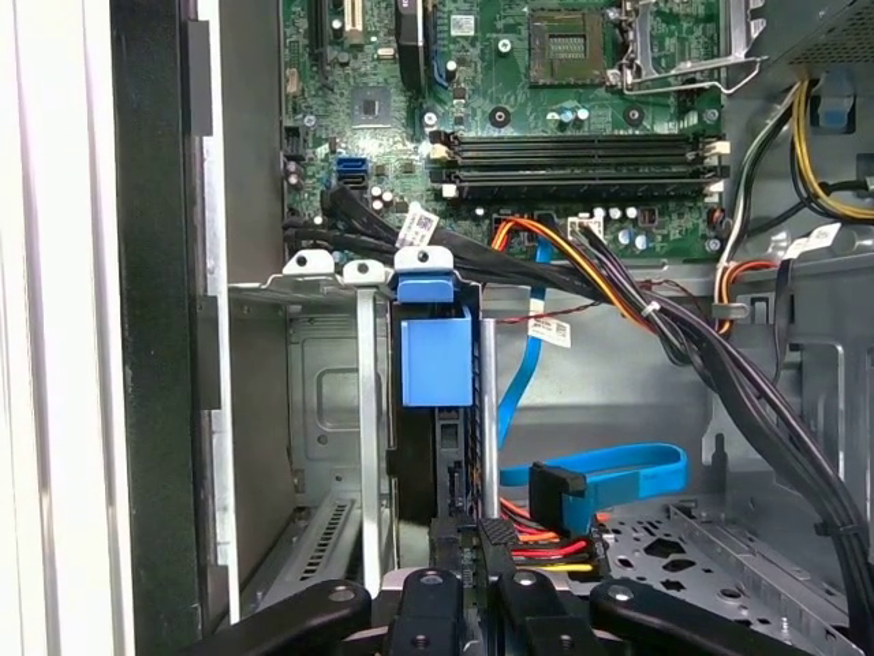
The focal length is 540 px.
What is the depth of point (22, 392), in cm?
32.2
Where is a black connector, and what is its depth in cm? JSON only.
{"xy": [551, 484], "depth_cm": 17.7}
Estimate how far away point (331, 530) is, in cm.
26.2
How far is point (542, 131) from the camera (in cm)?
30.2
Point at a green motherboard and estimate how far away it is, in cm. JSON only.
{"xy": [514, 71], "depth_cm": 30.1}
